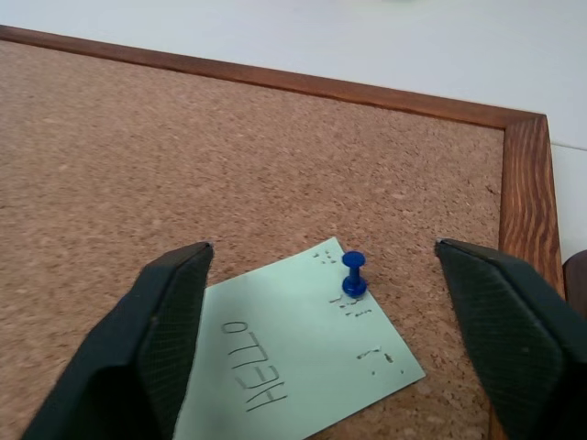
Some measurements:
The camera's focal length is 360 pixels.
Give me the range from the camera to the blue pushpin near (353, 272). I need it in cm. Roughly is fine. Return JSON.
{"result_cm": 10}
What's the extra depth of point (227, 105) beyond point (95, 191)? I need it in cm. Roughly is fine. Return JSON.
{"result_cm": 4}
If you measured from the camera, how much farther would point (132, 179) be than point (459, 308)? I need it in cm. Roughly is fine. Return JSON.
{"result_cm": 6}
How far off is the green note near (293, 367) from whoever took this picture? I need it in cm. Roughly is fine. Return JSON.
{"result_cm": 9}
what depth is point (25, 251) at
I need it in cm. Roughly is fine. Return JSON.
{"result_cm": 12}
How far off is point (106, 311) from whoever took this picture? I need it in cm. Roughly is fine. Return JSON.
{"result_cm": 11}
